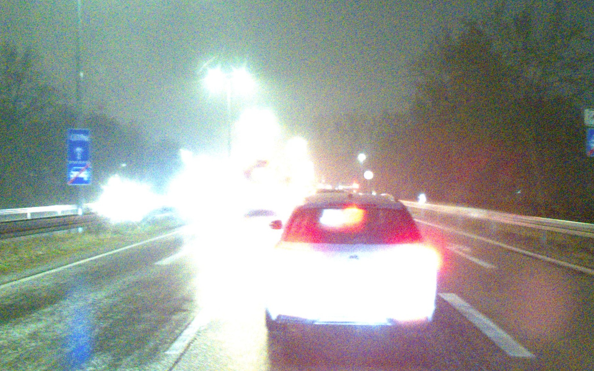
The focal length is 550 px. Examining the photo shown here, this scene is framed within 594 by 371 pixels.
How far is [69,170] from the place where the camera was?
15737 millimetres

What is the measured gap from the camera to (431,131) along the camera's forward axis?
36629mm

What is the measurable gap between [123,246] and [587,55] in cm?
2174

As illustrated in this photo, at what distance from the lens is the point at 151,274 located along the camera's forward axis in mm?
9982

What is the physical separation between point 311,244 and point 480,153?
33.0 meters

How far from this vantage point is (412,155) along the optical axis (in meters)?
57.9

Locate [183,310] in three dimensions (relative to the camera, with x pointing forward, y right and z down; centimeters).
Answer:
(715, -146, 152)

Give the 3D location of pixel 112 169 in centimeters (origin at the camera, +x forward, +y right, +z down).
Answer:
(1615, -535, -44)

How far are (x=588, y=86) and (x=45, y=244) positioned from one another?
22529 millimetres

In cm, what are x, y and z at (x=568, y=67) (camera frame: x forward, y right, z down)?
(2374, 1170, -487)

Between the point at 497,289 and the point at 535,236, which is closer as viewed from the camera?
the point at 497,289

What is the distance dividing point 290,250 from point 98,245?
10554 mm

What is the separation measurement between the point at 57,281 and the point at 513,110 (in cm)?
2201

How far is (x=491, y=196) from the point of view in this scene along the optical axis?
29246 millimetres

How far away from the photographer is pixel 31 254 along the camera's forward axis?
12.1 meters

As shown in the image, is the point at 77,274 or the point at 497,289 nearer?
the point at 497,289

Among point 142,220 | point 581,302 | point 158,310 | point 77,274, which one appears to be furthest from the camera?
point 142,220

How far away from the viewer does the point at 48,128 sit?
15.4 m

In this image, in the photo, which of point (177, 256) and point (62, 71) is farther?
point (62, 71)

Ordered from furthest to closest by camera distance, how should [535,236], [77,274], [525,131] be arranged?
[525,131] > [535,236] > [77,274]

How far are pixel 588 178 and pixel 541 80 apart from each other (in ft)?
49.5

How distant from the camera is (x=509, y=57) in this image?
25.1 meters

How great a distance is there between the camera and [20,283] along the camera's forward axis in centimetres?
896
